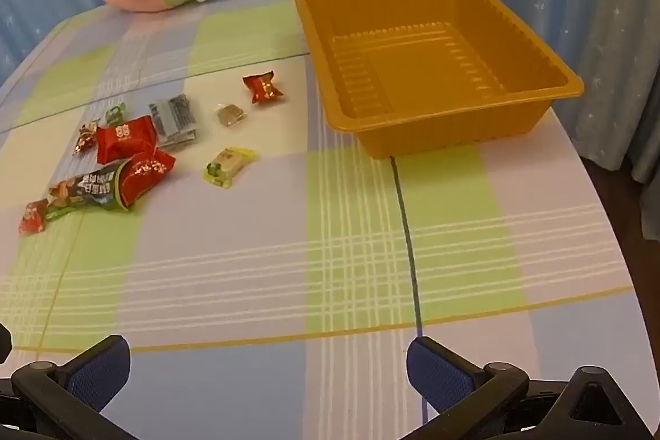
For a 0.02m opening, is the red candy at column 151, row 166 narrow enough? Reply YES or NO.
NO

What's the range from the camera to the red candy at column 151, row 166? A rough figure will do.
38cm

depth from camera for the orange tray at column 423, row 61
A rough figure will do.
41cm

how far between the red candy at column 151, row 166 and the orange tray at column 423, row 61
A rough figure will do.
30cm

